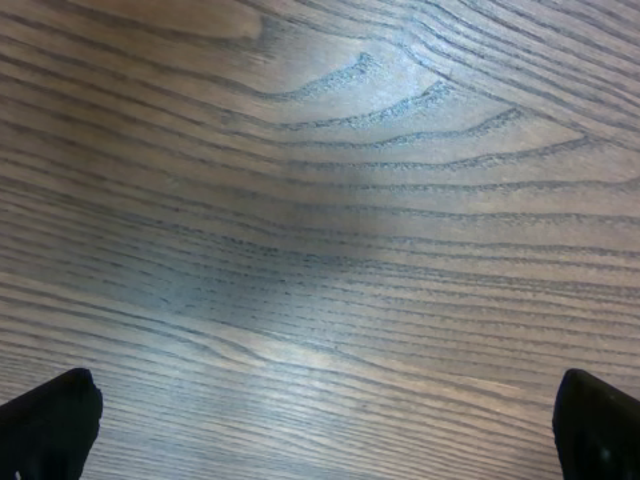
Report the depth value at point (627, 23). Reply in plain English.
15.7 centimetres from the camera.
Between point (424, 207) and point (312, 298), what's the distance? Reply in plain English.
Roughly 6.0 centimetres in a straight line.
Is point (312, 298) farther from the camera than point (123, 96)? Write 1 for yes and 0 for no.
1
